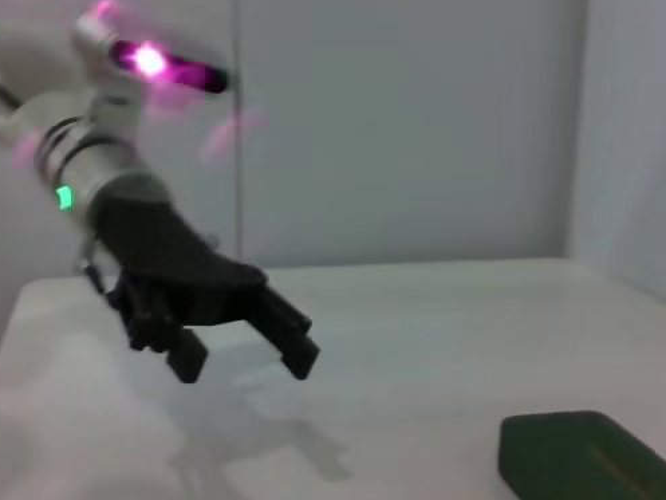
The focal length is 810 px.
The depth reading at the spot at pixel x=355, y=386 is 23 inches.
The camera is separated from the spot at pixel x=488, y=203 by 38 inches.
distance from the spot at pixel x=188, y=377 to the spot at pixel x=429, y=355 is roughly 12 inches
